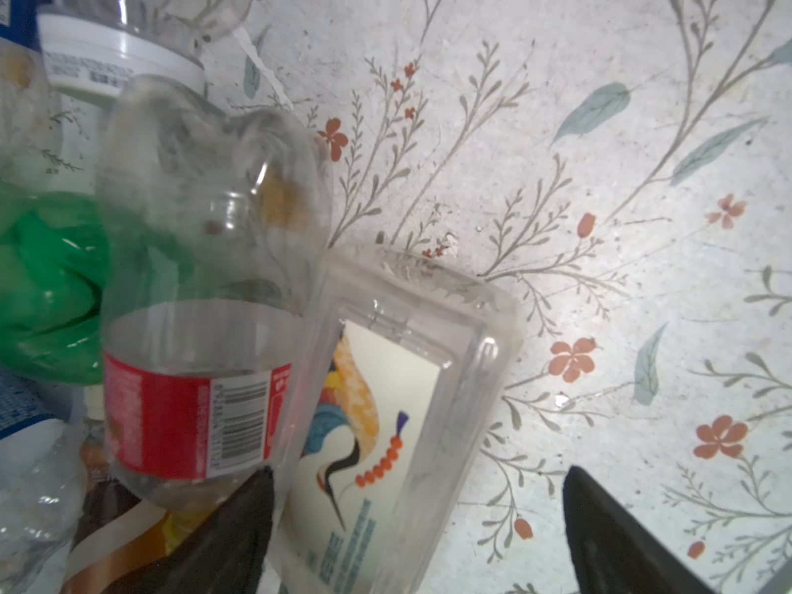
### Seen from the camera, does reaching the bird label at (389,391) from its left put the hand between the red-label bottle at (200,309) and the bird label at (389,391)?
Yes.

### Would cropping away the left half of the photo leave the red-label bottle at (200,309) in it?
No.

